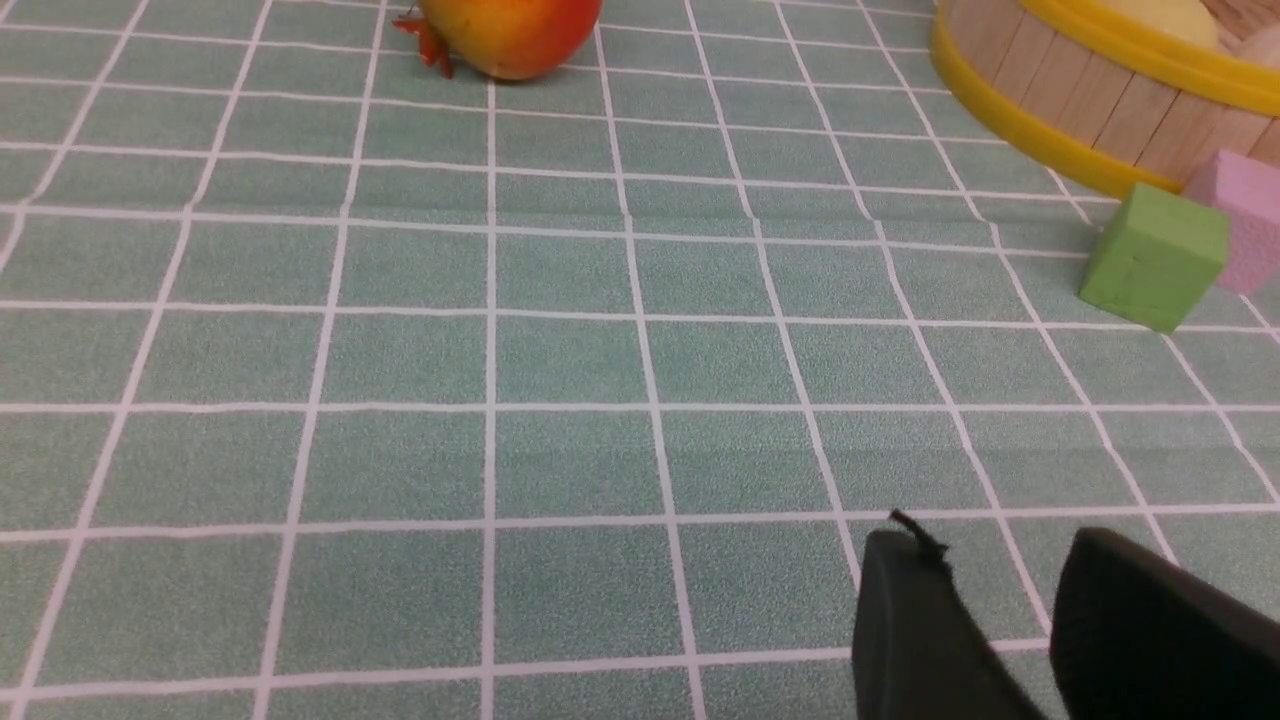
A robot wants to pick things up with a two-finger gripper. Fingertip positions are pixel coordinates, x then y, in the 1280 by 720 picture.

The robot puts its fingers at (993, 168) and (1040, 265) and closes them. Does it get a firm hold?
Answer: No

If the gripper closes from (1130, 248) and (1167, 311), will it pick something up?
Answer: No

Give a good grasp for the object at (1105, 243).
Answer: [[1058, 245], [1215, 310]]

